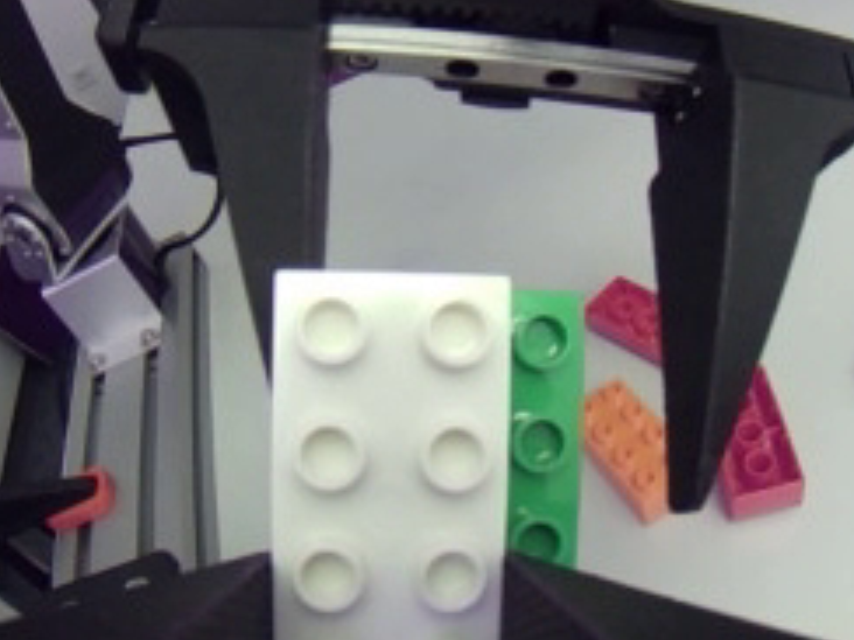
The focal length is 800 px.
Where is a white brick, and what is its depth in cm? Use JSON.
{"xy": [383, 473], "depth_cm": 10.7}
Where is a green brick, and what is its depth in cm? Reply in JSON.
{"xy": [544, 431], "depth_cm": 12.2}
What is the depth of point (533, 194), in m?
0.498
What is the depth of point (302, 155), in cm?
12.5
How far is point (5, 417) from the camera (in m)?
1.829
